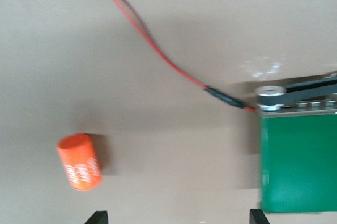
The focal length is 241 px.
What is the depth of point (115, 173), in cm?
41.6
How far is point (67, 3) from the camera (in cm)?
28.7
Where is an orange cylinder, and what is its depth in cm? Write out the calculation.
Location: (80, 161)
Edge pixels: (71, 135), (89, 189)
Size in the image = sqrt((89 - 71)**2 + (189 - 135)**2) = 57 px
Actual size ~ 9.2 cm
Depth = focal length * actual size / size in the image = 241 * 9.2 / 57 = 38.9 cm
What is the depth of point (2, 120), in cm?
38.1
